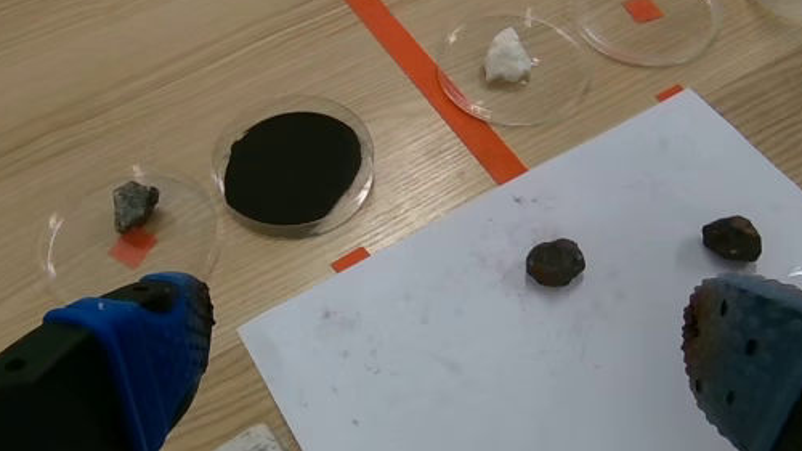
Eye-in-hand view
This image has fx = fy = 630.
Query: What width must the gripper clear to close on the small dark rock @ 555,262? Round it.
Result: 3 cm
